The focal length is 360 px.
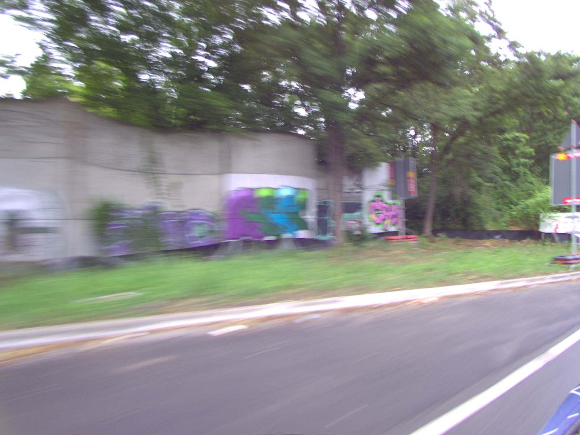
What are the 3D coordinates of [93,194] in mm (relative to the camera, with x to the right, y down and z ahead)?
(-5648, -627, 10414)

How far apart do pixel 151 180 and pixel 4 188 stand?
3.94 metres

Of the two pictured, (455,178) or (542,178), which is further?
(542,178)

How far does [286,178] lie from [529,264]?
7736 mm

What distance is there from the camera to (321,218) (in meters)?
19.3

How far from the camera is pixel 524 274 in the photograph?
8622 mm

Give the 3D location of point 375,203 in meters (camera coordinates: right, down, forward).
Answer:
(4.71, -0.74, 19.72)

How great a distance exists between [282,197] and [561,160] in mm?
9076

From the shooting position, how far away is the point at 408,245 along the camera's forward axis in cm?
1333

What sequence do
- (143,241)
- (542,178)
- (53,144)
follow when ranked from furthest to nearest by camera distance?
(542,178)
(143,241)
(53,144)

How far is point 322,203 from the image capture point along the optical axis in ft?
63.3

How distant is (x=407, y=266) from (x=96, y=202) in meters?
8.76

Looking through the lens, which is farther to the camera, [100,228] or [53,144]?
[100,228]

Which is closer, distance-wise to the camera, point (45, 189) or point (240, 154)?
point (45, 189)

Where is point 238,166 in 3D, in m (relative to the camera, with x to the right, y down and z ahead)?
(-1.77, -1.67, 12.33)

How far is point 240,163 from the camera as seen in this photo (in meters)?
12.3

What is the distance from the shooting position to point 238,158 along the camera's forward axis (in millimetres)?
12319

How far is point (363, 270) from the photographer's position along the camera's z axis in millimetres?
7883

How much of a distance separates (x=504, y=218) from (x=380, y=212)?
27.6 feet

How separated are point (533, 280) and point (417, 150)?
22622mm

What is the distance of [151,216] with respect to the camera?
1202 centimetres

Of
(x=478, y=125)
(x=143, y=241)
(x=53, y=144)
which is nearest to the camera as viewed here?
(x=53, y=144)

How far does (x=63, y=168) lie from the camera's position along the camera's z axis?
29.8ft
